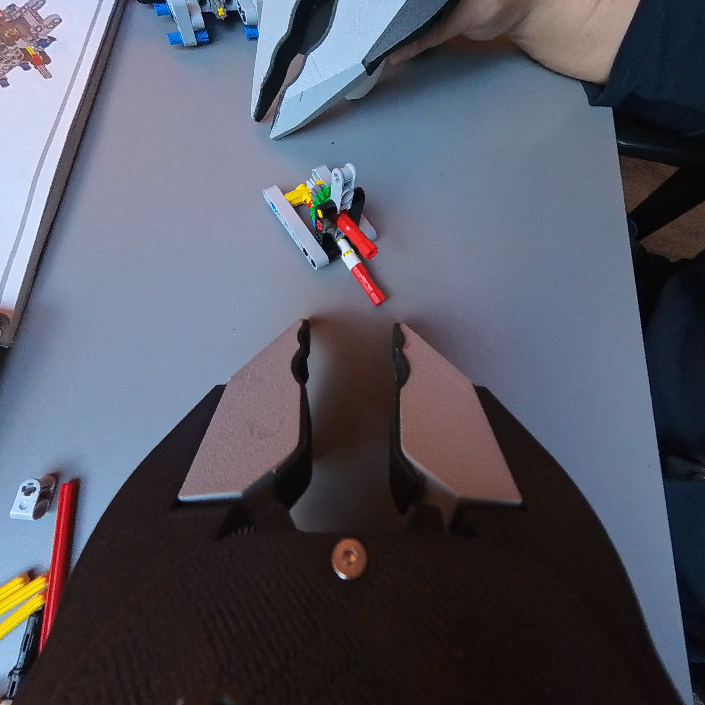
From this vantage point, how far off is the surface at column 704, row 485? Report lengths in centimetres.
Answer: Around 17.9 centimetres
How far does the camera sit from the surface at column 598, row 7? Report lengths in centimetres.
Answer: Around 19.9 centimetres
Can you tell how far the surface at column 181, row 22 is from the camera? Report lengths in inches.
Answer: Around 6.9 inches
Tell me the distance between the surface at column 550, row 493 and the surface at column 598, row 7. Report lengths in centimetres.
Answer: Around 31.9 centimetres
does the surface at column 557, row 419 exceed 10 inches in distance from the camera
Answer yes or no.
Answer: No
